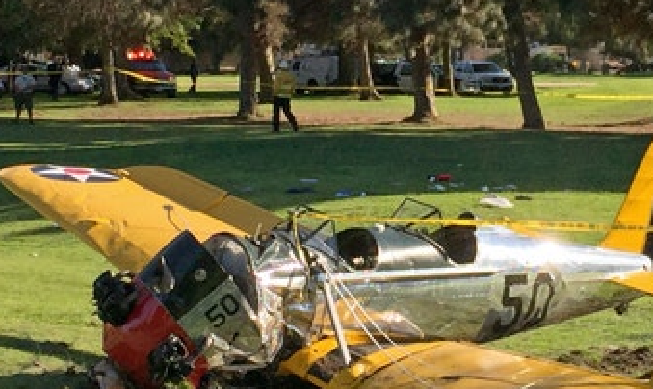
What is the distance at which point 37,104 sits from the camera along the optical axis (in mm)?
64024

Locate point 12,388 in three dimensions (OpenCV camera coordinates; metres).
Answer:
(-2.18, 1.35, 10.60)

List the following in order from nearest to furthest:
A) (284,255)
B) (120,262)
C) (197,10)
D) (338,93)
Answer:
(284,255)
(120,262)
(197,10)
(338,93)

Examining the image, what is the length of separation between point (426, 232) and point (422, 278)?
0.83 metres

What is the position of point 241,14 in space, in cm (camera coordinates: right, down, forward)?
(-248, -529, 4428)

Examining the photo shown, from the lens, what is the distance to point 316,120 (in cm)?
4885

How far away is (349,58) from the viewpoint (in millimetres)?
78336

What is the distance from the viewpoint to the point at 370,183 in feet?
84.8

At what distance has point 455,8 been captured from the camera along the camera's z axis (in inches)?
1493

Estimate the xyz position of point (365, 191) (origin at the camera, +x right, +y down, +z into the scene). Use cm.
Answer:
(63, -5, 2459)

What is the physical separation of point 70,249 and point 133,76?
4807cm

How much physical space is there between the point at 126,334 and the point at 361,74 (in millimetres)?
61801

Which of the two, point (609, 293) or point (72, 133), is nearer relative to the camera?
point (609, 293)

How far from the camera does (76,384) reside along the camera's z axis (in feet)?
35.5

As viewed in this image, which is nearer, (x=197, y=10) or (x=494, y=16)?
(x=494, y=16)

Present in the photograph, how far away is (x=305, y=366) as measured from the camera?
11164mm

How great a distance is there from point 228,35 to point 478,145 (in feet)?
145

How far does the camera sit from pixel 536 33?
45198mm

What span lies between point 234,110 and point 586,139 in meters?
22.5

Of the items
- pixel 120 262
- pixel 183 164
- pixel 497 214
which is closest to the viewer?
pixel 120 262

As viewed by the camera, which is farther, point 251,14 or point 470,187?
point 251,14

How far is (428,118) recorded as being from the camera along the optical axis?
4739cm

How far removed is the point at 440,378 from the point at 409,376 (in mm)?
234
